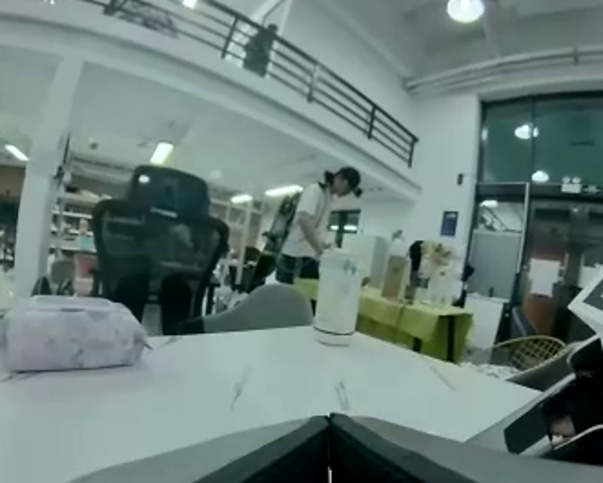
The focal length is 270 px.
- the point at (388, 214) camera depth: 572.5 centimetres
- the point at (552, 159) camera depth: 360.7 centimetres
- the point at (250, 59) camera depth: 325.6 centimetres
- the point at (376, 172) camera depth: 447.4 centimetres
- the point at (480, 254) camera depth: 432.9 centimetres
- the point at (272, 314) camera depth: 109.8 centimetres
